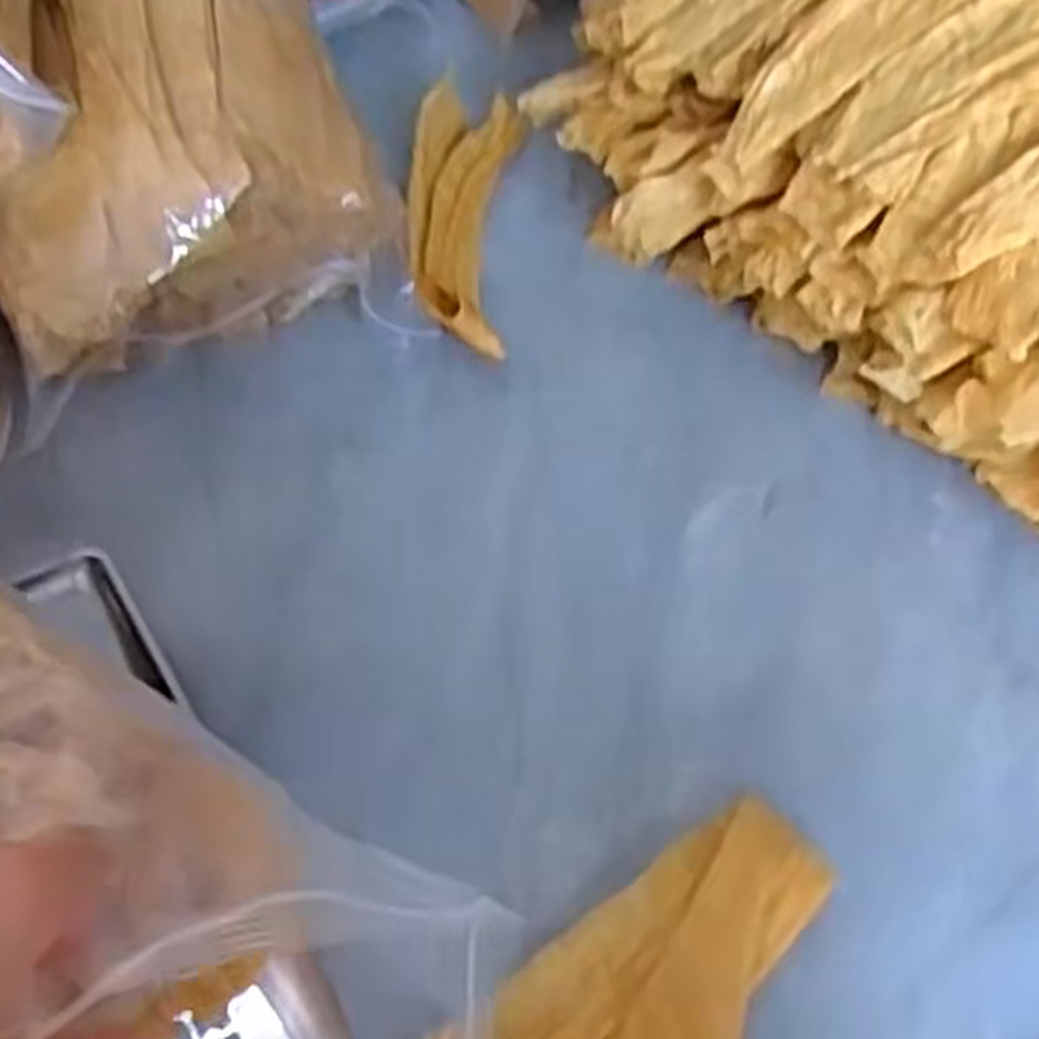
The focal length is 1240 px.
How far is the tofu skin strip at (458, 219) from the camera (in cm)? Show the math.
Edges: (502, 94), (476, 353)
Actual size ≈ 23.2 cm
Size in the image = sqrt((502 - 476)^2 + (353 - 94)^2) = 260 px
Distance from the camera = focal length * actual size / size in the image = 1240 * 23.2 / 260 = 110.6 cm
